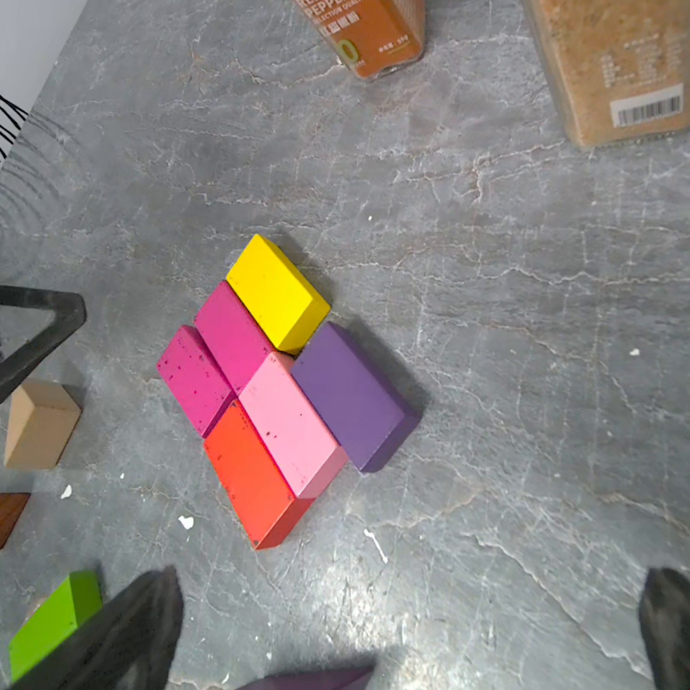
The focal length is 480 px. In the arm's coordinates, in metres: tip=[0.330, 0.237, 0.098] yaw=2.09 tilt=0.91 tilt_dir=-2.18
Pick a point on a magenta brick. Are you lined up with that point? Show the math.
Magenta brick: pixel (235, 339)
Where the gripper would land if it went straight down: (535, 552)
Offset right in the image ≈ -0.143 m
Offset up in the image ≈ 0.088 m
Image right, in the arm's axes = (cos(yaw), sin(yaw)) = (cos(2.09), sin(2.09)) = (-0.496, 0.868)
Image up, in the arm's axes = (-sin(yaw), cos(yaw)) = (-0.868, -0.496)
Move = offset right · image right + offset up · image up = -0.143 · (-0.496, 0.868) + 0.088 · (-0.868, -0.496) = (-0.005, -0.168) m
New position = tip + move = (0.330, 0.237) + (-0.005, -0.168) = (0.325, 0.069) m
Distance to move = √((-0.005)² + (-0.168)²) = 0.168 m
Lined up (within 0.02 m)? 0.168 ≥ 0.02, so no
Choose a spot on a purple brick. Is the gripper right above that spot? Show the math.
Purple brick: pixel (365, 411)
Where the gripper would land if it went straight down: (535, 552)
Offset right in the image ≈ -0.062 m
Offset up in the image ≈ 0.048 m
Image right, in the arm's axes = (cos(yaw), sin(yaw)) = (cos(2.09), sin(2.09)) = (-0.496, 0.868)
Image up, in the arm's axes = (-sin(yaw), cos(yaw)) = (-0.868, -0.496)
Move = offset right · image right + offset up · image up = -0.062 · (-0.496, 0.868) + 0.048 · (-0.868, -0.496) = (-0.011, -0.078) m
New position = tip + move = (0.330, 0.237) + (-0.011, -0.078) = (0.319, 0.159) m
Distance to move = √((-0.011)² + (-0.078)²) = 0.079 m
Lined up (within 0.02 m)? 0.079 ≥ 0.02, so no
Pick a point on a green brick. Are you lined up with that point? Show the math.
Green brick: pixel (73, 602)
Where the gripper would land if it went straight down: (535, 552)
Offset right in the image ≈ -0.245 m
Offset up in the image ≈ -0.035 m
Image right, in the arm's axes = (cos(yaw), sin(yaw)) = (cos(2.09), sin(2.09)) = (-0.496, 0.868)
Image up, in the arm's axes = (-sin(yaw), cos(yaw)) = (-0.868, -0.496)
Move = offset right · image right + offset up · image up = -0.245 · (-0.496, 0.868) + (-0.035) · (-0.868, -0.496) = (0.152, -0.195) m
New position = tip + move = (0.330, 0.237) + (0.152, -0.195) = (0.482, 0.042) m
Distance to move = √(0.152² + (-0.195)²) = 0.247 m
Lined up (within 0.02 m)? 0.247 ≥ 0.02, so no
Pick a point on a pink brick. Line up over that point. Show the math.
Pink brick: pixel (303, 447)
Where the gripper would land if it went straight down: (535, 552)
Offset right in the image ≈ -0.094 m
Offset up in the image ≈ 0.035 m
Image right, in the arm's axes = (cos(yaw), sin(yaw)) = (cos(2.09), sin(2.09)) = (-0.496, 0.868)
Image up, in the arm's axes = (-sin(yaw), cos(yaw)) = (-0.868, -0.496)
Move = offset right · image right + offset up · image up = -0.094 · (-0.496, 0.868) + 0.035 · (-0.868, -0.496) = (0.016, -0.099) m
New position = tip + move = (0.330, 0.237) + (0.016, -0.099) = (0.346, 0.138) m
Distance to move = √(0.016² + (-0.099)²) = 0.100 m
Lined up before the move (within 0.02 m)? 0.100 ≥ 0.02, so no
